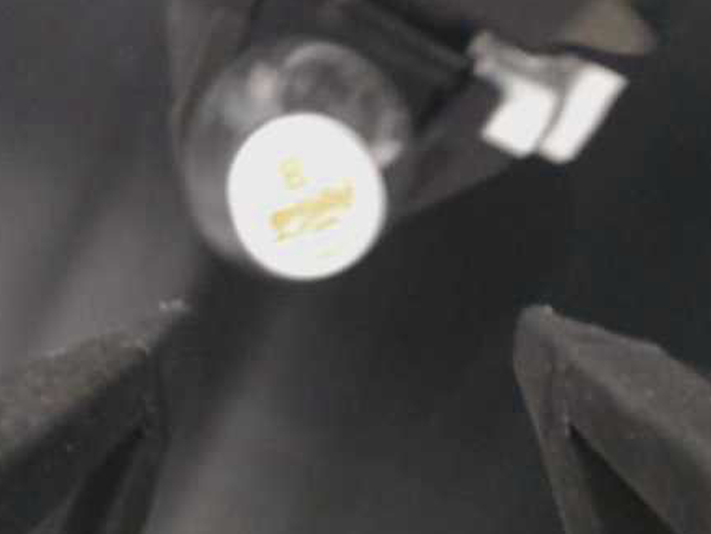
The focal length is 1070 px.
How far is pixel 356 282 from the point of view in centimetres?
40.3

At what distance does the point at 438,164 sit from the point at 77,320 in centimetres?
15.8

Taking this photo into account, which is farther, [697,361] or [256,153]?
[697,361]

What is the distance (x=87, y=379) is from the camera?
12.0cm

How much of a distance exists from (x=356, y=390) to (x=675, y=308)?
129 millimetres

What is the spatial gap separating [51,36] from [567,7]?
0.222m

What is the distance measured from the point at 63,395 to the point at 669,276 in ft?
1.109

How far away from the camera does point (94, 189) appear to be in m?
0.390

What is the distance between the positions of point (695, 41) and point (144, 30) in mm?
204

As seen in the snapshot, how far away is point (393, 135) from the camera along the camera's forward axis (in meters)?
0.288

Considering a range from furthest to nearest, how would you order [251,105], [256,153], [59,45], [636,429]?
[59,45]
[251,105]
[256,153]
[636,429]

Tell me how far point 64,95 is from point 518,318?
0.188 m

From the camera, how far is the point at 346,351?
406 mm

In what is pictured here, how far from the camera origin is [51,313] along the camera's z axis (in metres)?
0.394

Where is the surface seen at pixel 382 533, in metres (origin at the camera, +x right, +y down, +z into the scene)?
(0.011, 0.105, 0.416)

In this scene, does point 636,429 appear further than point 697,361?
No

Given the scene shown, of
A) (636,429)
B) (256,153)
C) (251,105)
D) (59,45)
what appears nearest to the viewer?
(636,429)

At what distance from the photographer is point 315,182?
21.7 centimetres

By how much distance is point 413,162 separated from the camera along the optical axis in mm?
311

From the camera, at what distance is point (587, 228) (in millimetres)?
408

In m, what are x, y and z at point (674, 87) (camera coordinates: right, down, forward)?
(0.120, -0.068, 0.404)

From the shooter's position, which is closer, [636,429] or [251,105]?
[636,429]

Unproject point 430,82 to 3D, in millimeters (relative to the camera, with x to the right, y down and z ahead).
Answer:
(23, -56, 323)
